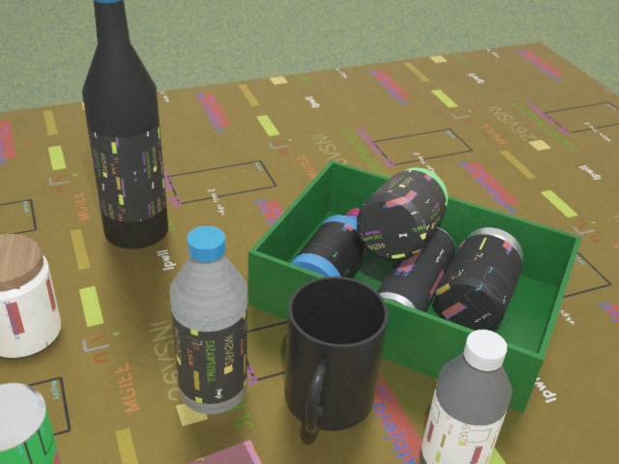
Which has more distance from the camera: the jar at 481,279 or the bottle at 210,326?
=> the jar
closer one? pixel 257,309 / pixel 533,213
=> pixel 257,309
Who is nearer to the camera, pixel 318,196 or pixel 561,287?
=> pixel 561,287
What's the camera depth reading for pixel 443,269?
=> 78.8 centimeters
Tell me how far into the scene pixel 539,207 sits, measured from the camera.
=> 95.4 centimeters
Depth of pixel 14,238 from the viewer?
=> 69.1 centimeters
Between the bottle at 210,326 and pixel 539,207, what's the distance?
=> 53.5 centimeters
